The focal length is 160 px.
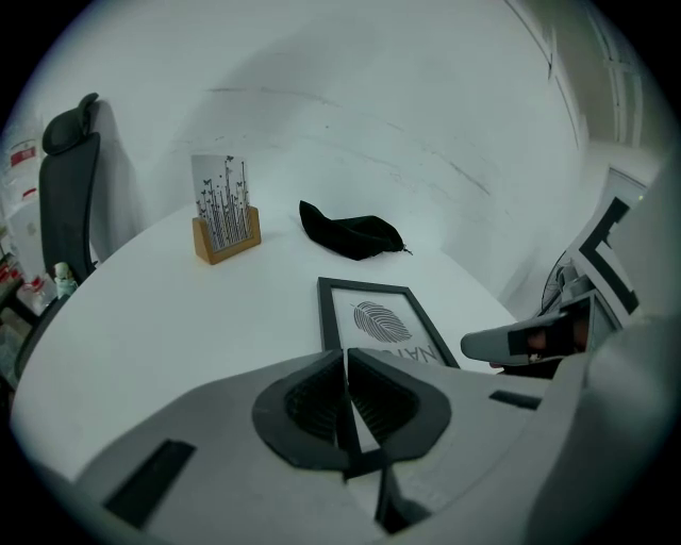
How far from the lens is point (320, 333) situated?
0.542 feet

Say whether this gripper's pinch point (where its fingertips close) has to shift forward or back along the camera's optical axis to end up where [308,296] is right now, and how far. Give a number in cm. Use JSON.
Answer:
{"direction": "forward", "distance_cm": 9.6}

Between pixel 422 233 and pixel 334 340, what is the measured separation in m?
0.58

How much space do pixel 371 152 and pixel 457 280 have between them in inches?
17.04

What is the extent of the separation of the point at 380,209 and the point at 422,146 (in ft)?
0.80

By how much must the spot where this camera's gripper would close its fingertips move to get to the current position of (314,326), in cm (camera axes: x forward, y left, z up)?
(6.1, 3.8, -0.7)

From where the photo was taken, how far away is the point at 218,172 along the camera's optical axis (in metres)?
0.17

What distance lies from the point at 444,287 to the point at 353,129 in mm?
463

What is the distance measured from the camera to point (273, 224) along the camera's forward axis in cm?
35.7

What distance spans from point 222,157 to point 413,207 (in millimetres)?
539

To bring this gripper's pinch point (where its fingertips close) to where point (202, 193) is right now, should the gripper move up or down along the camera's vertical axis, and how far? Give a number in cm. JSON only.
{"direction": "up", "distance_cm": 15.6}

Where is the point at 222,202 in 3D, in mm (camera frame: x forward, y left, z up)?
(194, 172, 100)

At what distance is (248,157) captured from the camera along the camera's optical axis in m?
0.34

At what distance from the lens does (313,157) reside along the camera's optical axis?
0.37 metres

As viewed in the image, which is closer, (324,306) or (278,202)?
(324,306)

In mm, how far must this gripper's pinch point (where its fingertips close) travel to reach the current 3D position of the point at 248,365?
93

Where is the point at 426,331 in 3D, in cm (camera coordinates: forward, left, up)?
(19.5, -11.4, -8.1)

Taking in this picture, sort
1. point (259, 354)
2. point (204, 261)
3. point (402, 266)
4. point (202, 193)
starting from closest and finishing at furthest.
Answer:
point (259, 354) → point (202, 193) → point (204, 261) → point (402, 266)

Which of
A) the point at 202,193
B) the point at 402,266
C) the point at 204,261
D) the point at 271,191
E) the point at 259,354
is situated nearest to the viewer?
the point at 259,354

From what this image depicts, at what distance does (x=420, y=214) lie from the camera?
1.737 feet

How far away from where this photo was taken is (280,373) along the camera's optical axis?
73mm

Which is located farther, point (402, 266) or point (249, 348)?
point (402, 266)

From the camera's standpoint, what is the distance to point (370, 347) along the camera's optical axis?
0.16m

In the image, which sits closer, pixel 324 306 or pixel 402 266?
pixel 324 306

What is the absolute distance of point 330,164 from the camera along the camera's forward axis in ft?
1.29

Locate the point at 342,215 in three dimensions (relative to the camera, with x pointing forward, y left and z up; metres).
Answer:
(0.483, -0.002, 0.172)

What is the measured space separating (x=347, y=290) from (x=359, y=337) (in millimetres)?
74
